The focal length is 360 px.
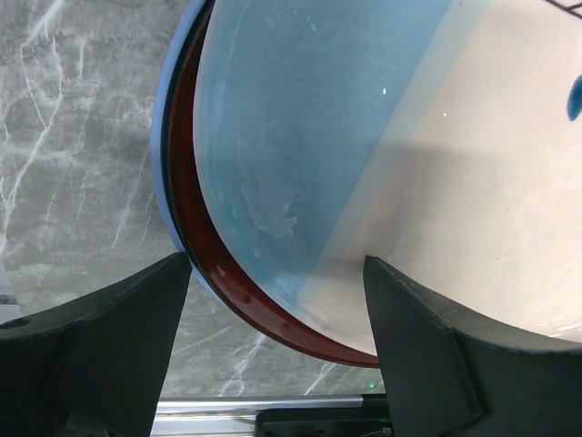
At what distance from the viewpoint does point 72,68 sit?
0.444ft

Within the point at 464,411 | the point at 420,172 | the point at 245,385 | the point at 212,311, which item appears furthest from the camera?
the point at 245,385

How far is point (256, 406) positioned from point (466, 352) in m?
0.238

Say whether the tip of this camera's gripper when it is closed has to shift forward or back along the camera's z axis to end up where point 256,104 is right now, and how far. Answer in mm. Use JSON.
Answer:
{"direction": "back", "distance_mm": 25}

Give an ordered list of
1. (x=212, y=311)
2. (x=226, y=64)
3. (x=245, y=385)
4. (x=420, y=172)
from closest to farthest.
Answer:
(x=226, y=64) < (x=420, y=172) < (x=212, y=311) < (x=245, y=385)

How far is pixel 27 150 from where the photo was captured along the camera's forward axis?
0.150 m

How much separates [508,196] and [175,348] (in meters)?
0.202

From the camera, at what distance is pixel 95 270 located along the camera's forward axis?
0.186 metres

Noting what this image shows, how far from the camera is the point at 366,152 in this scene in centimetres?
13.9

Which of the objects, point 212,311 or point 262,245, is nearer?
point 262,245

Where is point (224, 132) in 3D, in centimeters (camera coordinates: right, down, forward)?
(-2.3, -3.1, 12.6)

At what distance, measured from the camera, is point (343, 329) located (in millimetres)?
170

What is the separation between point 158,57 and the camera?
0.136 metres

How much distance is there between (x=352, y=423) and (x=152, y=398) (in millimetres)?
209

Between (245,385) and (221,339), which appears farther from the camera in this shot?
(245,385)

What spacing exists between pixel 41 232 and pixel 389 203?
0.164 metres

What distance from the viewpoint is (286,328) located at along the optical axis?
174mm

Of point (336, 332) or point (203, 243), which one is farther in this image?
point (336, 332)

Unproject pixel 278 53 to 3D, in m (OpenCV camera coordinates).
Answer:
(-0.004, -0.056, 0.120)

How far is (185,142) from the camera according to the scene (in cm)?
13.0

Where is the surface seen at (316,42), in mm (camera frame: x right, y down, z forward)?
(9, -60, 120)

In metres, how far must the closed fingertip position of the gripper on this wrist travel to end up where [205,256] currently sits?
0.030

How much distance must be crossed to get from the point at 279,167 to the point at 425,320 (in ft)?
0.251

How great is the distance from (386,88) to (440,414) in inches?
4.16

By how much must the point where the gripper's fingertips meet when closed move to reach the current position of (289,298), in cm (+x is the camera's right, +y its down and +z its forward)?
(0.6, 1.7, 1.0)

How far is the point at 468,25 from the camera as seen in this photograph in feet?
0.406

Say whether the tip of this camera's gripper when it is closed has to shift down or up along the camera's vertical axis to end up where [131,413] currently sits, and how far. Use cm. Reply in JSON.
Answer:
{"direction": "down", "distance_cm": 3.6}
